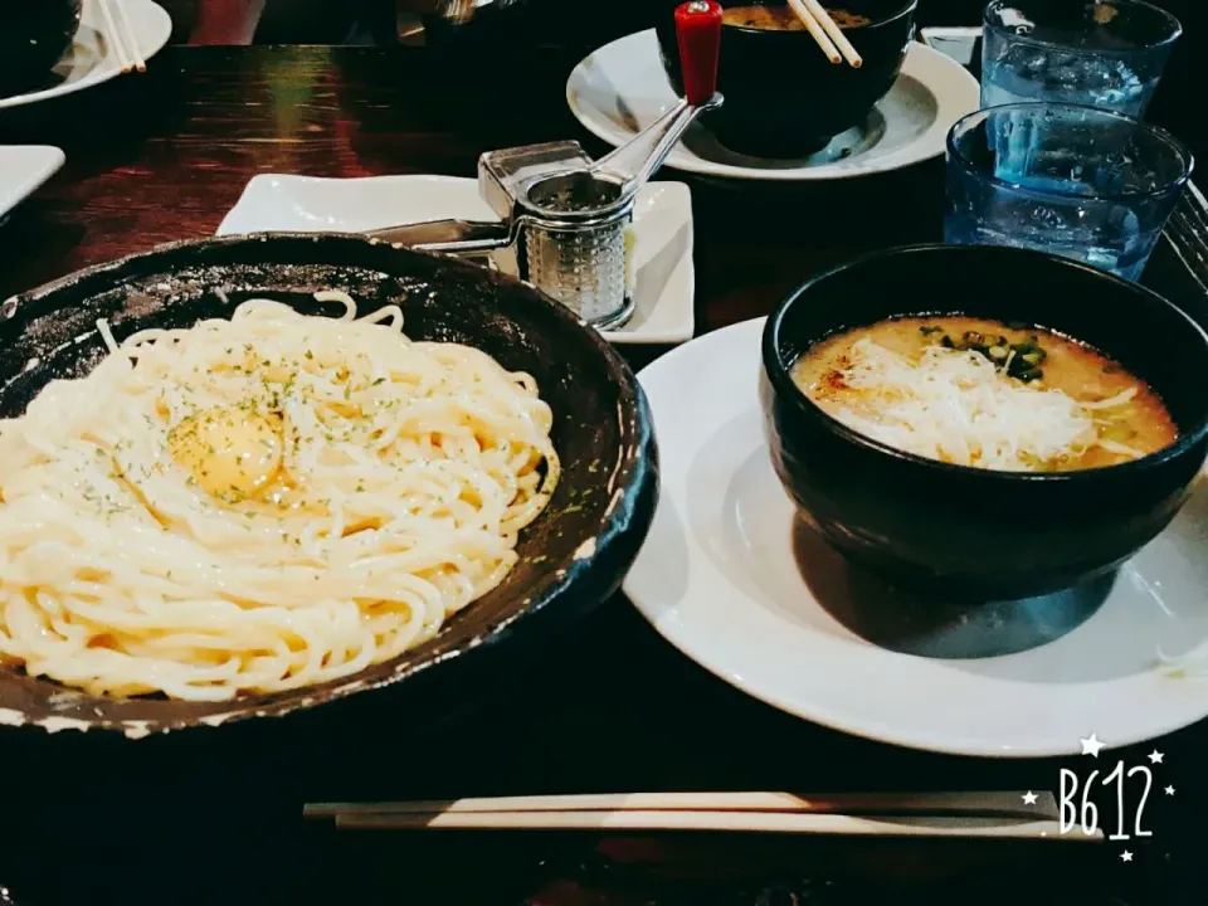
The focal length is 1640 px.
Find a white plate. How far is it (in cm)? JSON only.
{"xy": [467, 204], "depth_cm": 67.6}
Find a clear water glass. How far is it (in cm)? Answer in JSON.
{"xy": [1062, 184], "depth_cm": 62.9}
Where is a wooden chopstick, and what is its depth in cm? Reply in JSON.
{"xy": [714, 823], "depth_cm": 42.3}
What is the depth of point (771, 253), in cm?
65.3
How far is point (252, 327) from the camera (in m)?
0.54
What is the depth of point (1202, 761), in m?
0.44
